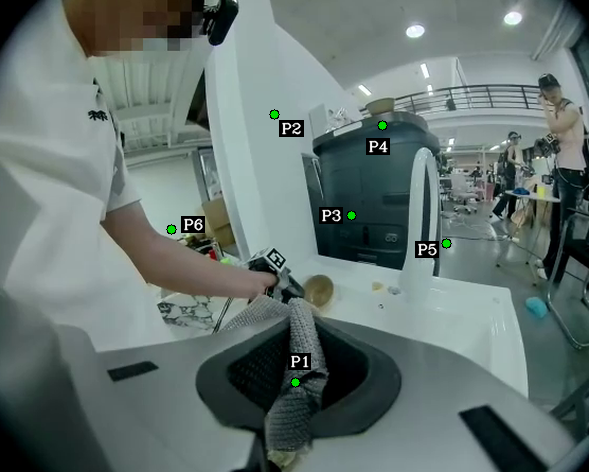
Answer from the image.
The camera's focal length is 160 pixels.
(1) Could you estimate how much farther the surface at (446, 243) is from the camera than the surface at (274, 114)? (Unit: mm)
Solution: Roughly 1077 mm.
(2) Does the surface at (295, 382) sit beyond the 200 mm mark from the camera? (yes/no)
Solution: No.
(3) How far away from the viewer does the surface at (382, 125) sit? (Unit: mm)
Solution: Roughly 456 mm.
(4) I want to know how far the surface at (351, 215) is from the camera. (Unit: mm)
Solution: Roughly 712 mm.
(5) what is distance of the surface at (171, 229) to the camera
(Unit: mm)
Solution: Roughly 2609 mm.
